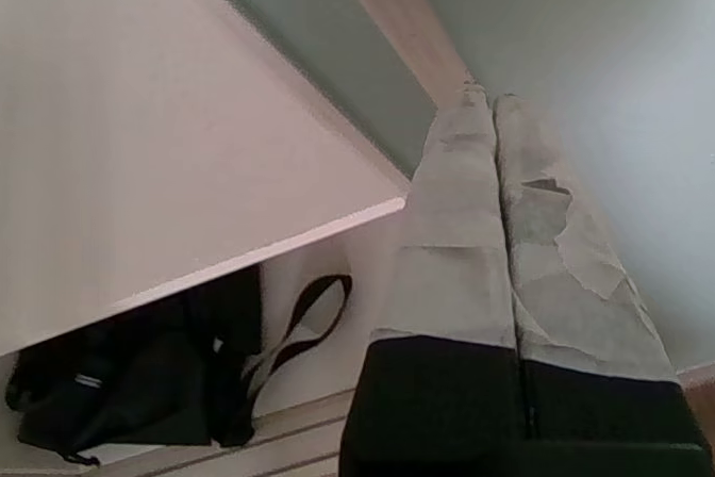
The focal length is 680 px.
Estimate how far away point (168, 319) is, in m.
0.959
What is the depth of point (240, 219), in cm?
50.5
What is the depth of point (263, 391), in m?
0.954
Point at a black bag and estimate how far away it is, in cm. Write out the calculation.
Location: (149, 377)
Edge pixels: (18, 438), (340, 321)
Apparent size = √((340 − 18)² + (438 − 321)²) = 343 px
Actual size ≈ 46.1 cm
Depth = focal length × actual size / apparent size = 680 × 46.1 / 343 = 91.4 cm
